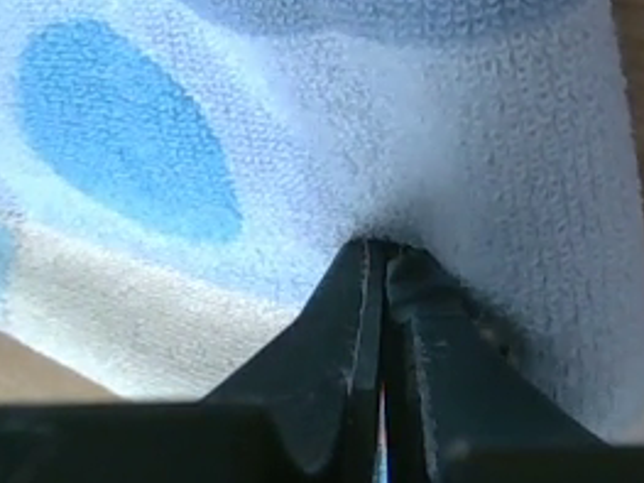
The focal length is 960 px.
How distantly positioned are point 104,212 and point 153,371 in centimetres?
3.5

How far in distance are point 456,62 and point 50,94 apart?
94 millimetres

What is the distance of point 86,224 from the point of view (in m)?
0.198

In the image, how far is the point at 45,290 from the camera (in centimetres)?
21.7

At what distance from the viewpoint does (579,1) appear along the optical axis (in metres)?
0.101

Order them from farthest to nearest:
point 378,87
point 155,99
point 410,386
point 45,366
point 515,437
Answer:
point 45,366 > point 155,99 > point 378,87 > point 410,386 > point 515,437

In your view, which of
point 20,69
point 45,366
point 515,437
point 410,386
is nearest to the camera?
point 515,437

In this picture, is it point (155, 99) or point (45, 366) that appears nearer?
point (155, 99)

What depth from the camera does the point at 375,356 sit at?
100mm

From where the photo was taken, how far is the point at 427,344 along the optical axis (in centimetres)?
10.1

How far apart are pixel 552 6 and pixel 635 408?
0.204 ft

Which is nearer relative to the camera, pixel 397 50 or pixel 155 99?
pixel 397 50

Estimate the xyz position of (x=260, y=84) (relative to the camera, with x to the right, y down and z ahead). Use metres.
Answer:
(-0.008, -0.022, 0.134)

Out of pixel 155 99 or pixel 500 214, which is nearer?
pixel 500 214

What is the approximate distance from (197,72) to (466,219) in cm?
5.0

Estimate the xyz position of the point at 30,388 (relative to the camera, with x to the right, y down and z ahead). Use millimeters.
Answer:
(-91, 45, 314)

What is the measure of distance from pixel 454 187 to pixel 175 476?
0.087 m

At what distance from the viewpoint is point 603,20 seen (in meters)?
0.103

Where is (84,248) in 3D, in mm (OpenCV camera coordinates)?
(-49, 1, 205)

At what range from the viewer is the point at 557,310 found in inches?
4.80

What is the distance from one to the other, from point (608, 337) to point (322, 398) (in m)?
0.053

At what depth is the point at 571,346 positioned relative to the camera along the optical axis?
0.125 meters

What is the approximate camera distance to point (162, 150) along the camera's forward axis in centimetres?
16.3
